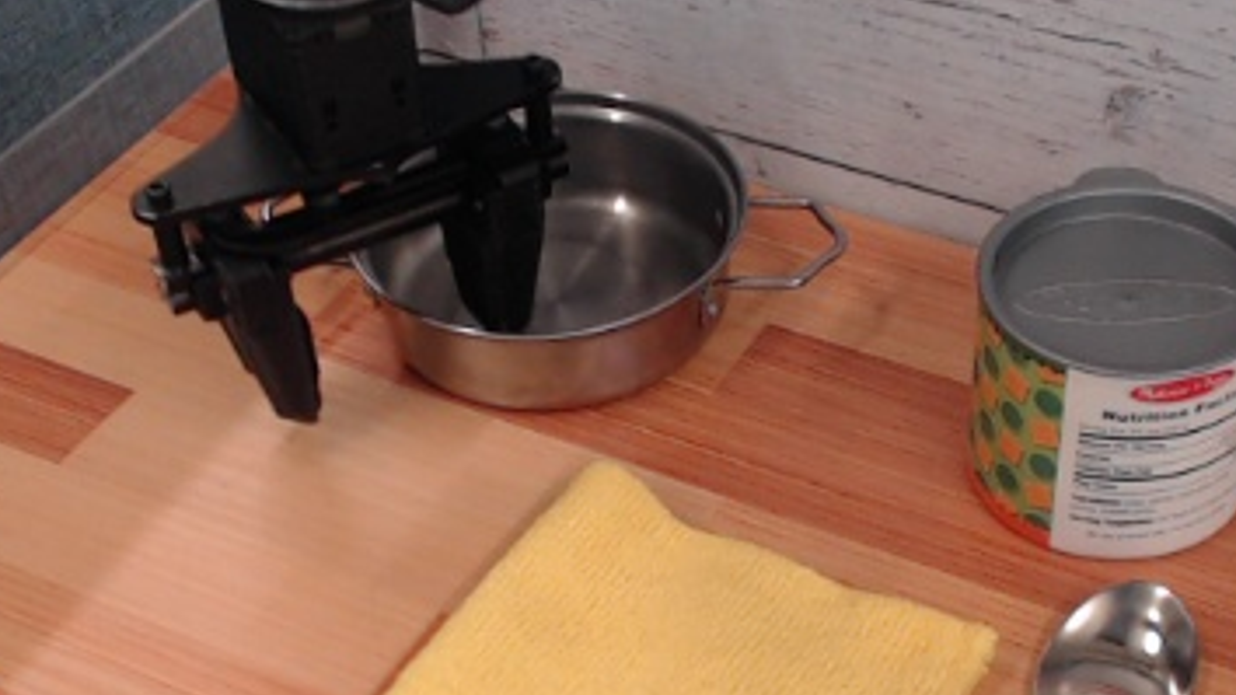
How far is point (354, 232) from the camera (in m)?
0.487
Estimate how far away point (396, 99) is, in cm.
46.4
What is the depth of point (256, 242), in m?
0.471
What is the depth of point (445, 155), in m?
0.506
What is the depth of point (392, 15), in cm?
45.0
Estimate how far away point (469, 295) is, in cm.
53.3
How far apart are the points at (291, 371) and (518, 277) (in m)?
0.059
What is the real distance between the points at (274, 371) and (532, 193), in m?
0.073
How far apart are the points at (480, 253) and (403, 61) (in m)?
0.065
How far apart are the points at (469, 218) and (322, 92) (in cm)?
6.5
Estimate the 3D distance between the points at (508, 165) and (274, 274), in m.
0.061
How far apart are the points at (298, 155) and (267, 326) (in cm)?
3.9
